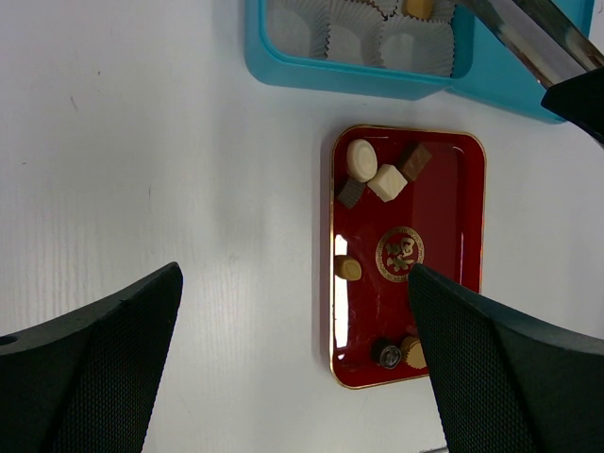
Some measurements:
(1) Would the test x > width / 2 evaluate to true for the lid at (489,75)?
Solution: Yes.
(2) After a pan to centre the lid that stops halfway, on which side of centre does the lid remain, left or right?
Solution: Right.
